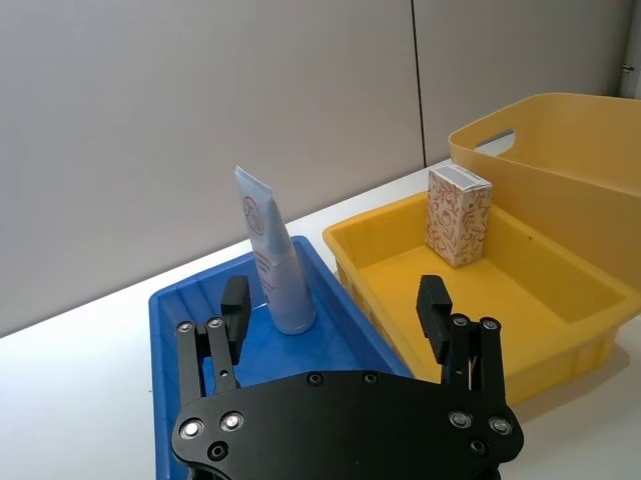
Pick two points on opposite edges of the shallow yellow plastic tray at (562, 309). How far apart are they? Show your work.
True size ≈ 24.9 cm
Opposite edges: (341, 222), (586, 370)
Size in pixels = √((586 - 341)² + (370 - 222)²) = 286 px
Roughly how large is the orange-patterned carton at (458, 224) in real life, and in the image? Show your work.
True size ≈ 10.1 cm
Opposite edges: (457, 266), (460, 167)
Size in pixels = √((460 - 457)² + (266 - 167)²) = 99 px
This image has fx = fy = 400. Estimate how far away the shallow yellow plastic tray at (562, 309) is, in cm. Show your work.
Depth = focal length × true size / size in pixels = 400 × 24.9 / 286 = 34.8 cm
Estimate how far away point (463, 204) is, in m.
0.370
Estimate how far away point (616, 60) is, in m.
0.749
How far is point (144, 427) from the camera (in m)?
0.341
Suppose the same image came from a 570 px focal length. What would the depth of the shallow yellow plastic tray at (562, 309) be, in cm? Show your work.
Depth = focal length × true size / size in pixels = 570 × 24.9 / 286 = 49.6 cm
